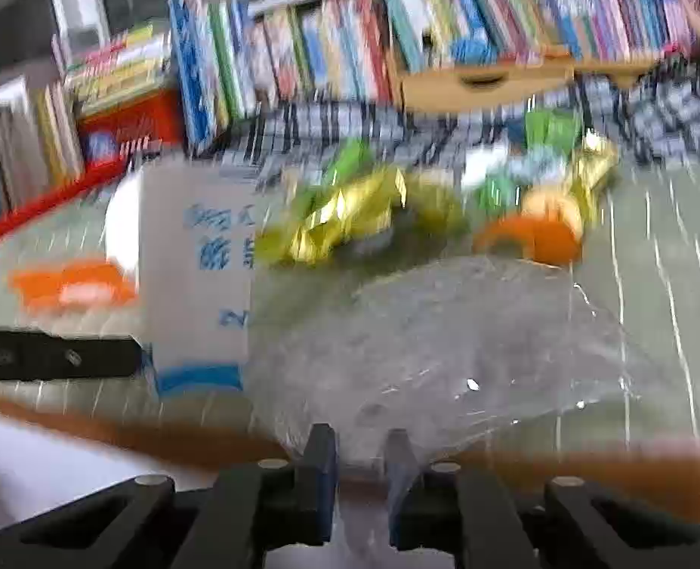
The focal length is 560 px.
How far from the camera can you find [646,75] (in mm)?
638

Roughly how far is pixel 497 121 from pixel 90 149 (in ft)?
2.392

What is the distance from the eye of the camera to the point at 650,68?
639 mm

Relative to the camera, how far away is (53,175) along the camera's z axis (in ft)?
2.946

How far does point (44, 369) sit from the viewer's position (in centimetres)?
18.0

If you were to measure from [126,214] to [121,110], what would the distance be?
527 mm

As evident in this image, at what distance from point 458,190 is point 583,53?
0.364 m

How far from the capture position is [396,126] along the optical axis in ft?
2.575

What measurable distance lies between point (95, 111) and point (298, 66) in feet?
1.275

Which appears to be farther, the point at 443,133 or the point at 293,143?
the point at 293,143

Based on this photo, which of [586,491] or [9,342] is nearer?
[586,491]

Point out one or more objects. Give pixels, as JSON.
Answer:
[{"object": "crinkly clear plastic bag", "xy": [440, 344]}]

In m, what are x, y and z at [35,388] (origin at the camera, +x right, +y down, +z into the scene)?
(-0.222, 0.071, 0.349)

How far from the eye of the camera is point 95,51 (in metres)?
0.909

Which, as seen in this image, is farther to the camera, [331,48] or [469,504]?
[331,48]

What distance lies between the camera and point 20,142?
2.659 ft

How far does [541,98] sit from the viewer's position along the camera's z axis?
27.43 inches

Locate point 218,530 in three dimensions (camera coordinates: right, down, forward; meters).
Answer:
(-0.018, 0.033, 0.071)
